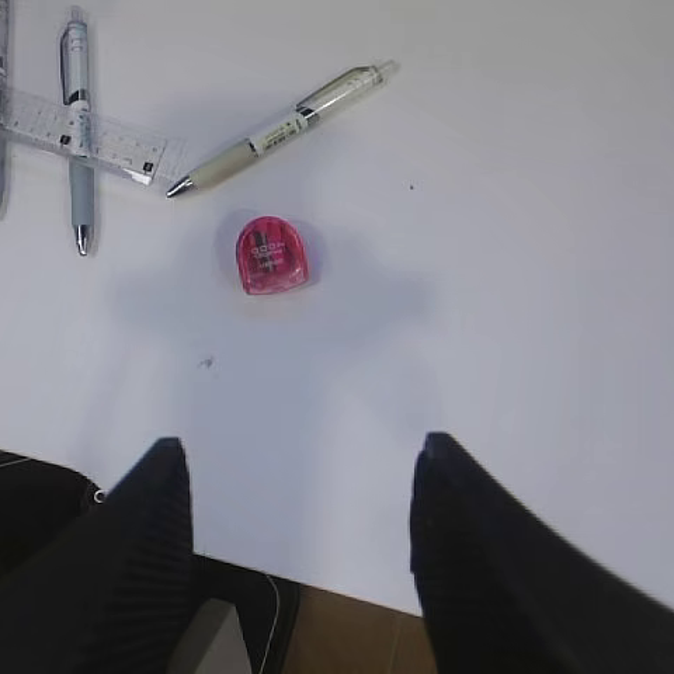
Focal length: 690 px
Operator: Work out how far left or right the grey pen near (x=73, y=42) is from the claw.
(A) left by 0.122m (B) right by 0.122m
Robot: A
Operator: wrist cam says up or down from the gripper's centerline for the grey pen near (x=73, y=42)?
(A) down (B) up
Robot: B
